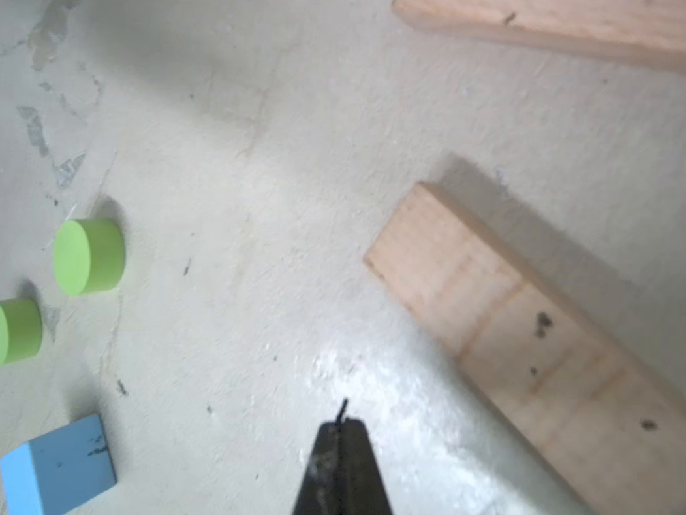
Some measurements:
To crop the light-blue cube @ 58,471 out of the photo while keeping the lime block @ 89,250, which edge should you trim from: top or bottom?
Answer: bottom
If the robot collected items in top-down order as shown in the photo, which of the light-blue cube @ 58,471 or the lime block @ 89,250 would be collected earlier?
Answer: the lime block
